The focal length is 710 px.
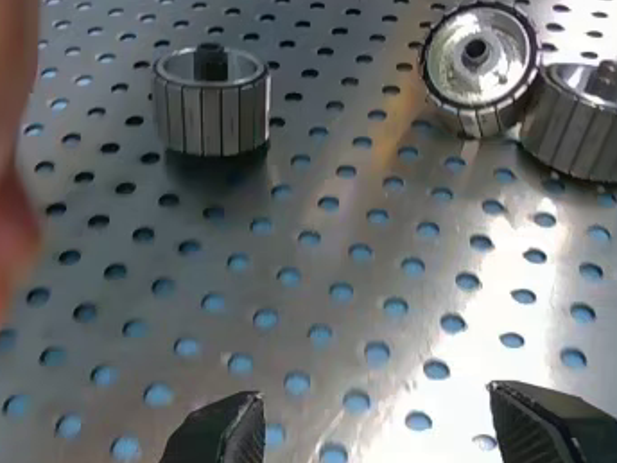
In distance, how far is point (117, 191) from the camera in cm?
22.6

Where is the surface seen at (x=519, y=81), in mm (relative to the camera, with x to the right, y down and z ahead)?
(72, -50, 246)

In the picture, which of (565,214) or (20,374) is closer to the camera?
(20,374)

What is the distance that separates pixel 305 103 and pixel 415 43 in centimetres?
6.5

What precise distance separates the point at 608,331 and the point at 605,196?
2.39 inches

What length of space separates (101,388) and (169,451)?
3.76 inches

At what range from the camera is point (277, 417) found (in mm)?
163

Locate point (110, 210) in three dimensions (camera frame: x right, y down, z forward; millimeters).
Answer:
(-60, -6, 216)

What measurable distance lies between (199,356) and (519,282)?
0.298 feet

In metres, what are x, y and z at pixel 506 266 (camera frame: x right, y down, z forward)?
(0.057, 0.011, 0.201)

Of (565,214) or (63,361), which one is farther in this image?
(565,214)

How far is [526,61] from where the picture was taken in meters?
0.25

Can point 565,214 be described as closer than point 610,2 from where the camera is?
Yes

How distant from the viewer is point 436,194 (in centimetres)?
22.8

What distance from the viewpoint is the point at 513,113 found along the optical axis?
0.817 ft

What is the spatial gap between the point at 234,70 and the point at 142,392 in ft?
0.40

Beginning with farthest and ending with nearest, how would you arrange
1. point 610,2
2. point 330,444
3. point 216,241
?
point 610,2
point 216,241
point 330,444

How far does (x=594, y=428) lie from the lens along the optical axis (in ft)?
0.26

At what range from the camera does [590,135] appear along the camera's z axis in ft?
0.74

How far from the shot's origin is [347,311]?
0.614ft

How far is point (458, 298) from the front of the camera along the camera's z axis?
0.628 feet

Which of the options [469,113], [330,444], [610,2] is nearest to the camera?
[330,444]
